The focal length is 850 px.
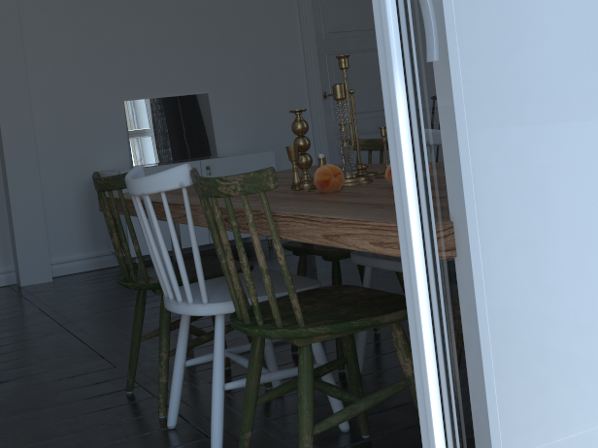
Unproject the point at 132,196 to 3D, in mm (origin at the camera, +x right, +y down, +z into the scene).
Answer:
(-497, -83, 2528)

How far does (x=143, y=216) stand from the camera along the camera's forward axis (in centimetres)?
247

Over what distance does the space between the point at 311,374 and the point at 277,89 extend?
5198 millimetres

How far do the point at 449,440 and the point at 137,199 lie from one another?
17.9 feet

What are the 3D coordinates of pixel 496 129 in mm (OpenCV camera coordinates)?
(3550, -1716, 15539)

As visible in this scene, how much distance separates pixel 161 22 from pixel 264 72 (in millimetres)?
953

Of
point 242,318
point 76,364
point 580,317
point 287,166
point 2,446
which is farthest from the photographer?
point 580,317

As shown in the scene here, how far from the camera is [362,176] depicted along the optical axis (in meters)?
2.57

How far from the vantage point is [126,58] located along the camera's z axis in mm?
6416

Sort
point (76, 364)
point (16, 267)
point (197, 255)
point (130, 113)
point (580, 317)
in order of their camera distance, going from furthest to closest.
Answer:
point (580, 317), point (130, 113), point (16, 267), point (76, 364), point (197, 255)

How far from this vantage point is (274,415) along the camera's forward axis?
2.78 meters

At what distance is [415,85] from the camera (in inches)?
591

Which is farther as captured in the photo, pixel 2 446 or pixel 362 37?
pixel 362 37

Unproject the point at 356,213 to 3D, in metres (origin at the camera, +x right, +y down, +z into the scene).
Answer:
(0.12, -0.02, 1.76)

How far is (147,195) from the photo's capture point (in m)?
2.40

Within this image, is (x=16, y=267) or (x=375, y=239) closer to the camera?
(x=375, y=239)

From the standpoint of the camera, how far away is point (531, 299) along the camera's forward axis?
15360 millimetres

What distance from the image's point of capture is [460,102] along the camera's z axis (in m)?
15.3

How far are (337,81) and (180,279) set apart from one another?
187 inches

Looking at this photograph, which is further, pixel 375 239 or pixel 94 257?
pixel 94 257

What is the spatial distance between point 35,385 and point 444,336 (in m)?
11.8

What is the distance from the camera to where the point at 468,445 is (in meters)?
14.2

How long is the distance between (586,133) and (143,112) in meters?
11.3
